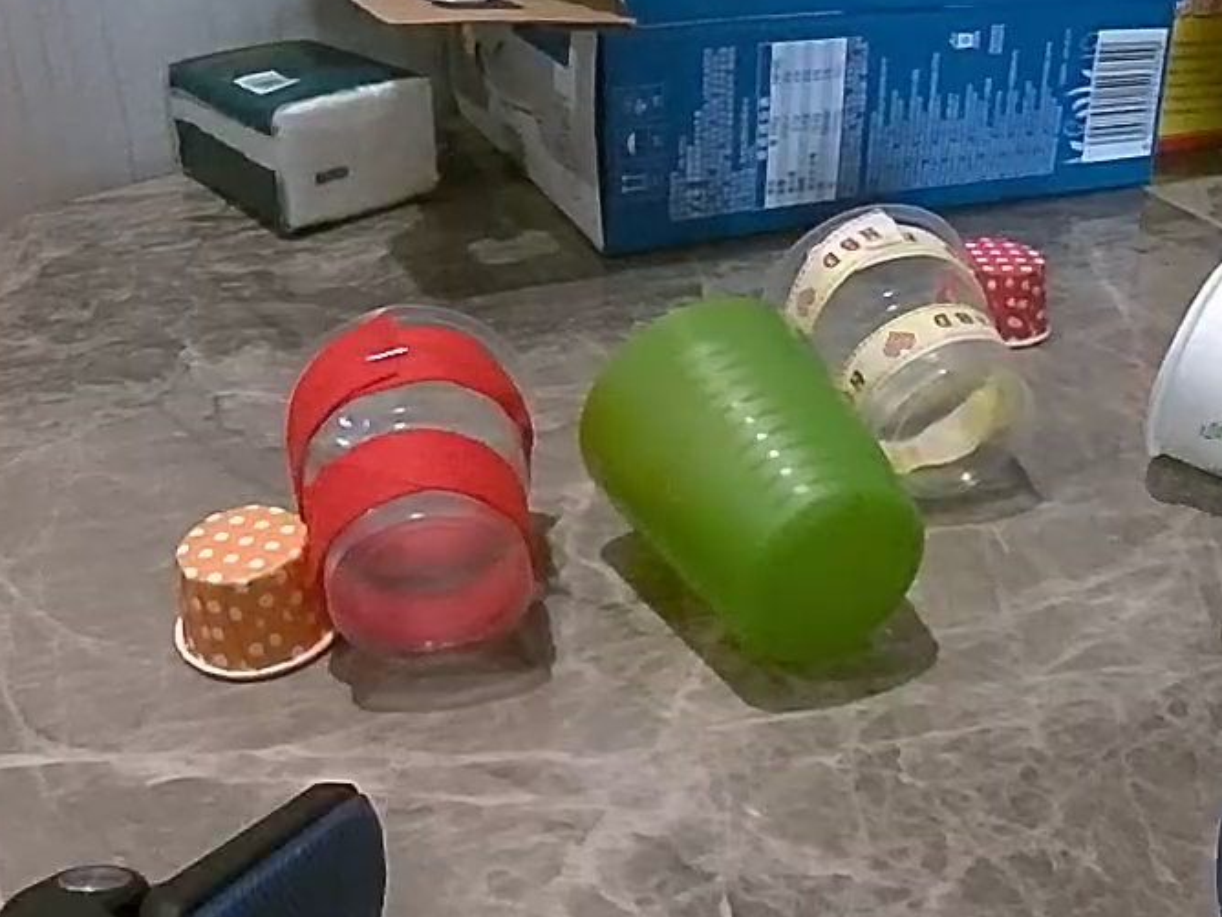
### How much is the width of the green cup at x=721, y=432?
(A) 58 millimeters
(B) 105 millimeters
(A)

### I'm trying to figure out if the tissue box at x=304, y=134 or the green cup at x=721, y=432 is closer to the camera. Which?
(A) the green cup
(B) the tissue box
(A)

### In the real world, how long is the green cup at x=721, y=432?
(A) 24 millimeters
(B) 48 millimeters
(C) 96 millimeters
(C)

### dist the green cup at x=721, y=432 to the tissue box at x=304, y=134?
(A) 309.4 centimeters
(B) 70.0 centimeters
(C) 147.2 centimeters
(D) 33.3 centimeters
(D)

